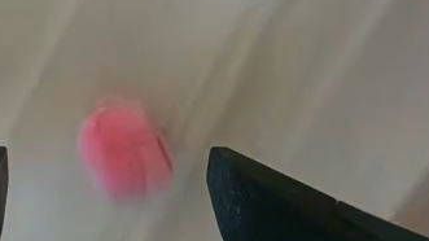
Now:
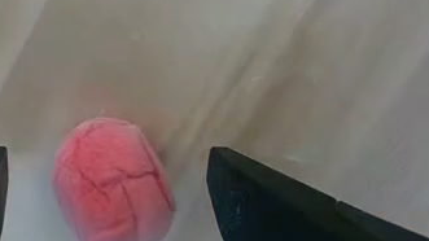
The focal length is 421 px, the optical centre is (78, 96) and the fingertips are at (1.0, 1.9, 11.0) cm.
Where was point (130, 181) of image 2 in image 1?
[139, 149]
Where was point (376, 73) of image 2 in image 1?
[320, 67]
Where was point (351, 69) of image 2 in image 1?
[302, 65]
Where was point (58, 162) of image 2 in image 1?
[83, 133]
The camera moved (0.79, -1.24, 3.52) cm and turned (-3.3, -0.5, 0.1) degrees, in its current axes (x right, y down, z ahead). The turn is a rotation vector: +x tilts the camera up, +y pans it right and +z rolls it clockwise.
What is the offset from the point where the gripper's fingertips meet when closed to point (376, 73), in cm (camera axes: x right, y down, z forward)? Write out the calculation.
Same point in image 1: (320, 67)
Lens distortion: small
With the camera's turn undone = (320, 67) rotated by (3.3, 0.5, -0.1) degrees = (326, 42)
Parallax in x = 326 - 376 = -50 px
Pixels from centre = 326 - 78 = 248 px
Depth = (focal length × move right - pixels from centre × move ahead) / parallax = (421 × 0.79 - 248 × 3.52) / (-50) = (332.59 - 872.96) / (-50) = -540.37 / (-50) = 10.8 cm
Right of the camera = (x - centre x) × depth / focal length = (376 - 78) × 10.8 / 421 = 7.6 cm
Down from the camera = (y - centre y) × depth / focal length = (73 - 96) × 10.8 / 421 = -0.6 cm
Offset = (right, down, depth) - fingertips = (7.6, -0.6, 10.8) - (1.0, 1.9, 11.0) = (6.6, -2.5, -0.2) cm
Between the fingers? no
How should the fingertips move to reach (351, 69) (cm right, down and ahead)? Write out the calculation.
Same point in image 1: (302, 65)
Lens distortion: small
With the camera's turn undone = (302, 65) rotated by (3.3, 0.5, -0.1) degrees = (308, 40)
Parallax in x = 308 - 351 = -43 px
Pixels from centre = 308 - 78 = 230 px
Depth = (focal length × move right - pixels from centre × move ahead) / parallax = (421 × 0.79 - 230 × 3.52) / (-43) = (332.59 - 809.6) / (-43) = -477.01 / (-43) = 11.1 cm
Right of the camera = (x - centre x) × depth / focal length = (351 - 78) × 11.1 / 421 = 7.2 cm
Down from the camera = (y - centre y) × depth / focal length = (69 - 96) × 11.1 / 421 = -0.7 cm
Offset = (right, down, depth) - fingertips = (7.2, -0.7, 11.1) - (1.0, 1.9, 11.0) = (6.2, -2.6, 0.1) cm
Between the fingers? no
